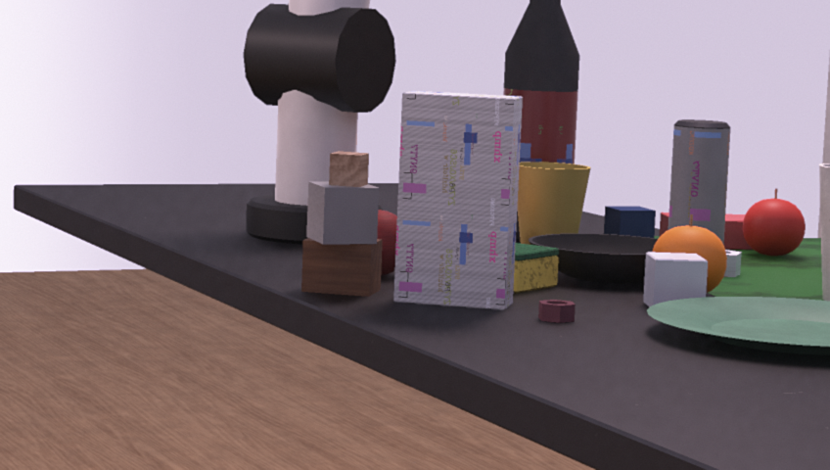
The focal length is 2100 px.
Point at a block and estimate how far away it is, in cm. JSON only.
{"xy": [343, 213], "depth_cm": 168.3}
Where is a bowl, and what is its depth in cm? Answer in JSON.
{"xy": [599, 262], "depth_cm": 179.3}
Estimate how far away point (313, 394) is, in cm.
459.2
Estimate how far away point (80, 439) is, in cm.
406.0
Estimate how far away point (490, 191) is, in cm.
164.2
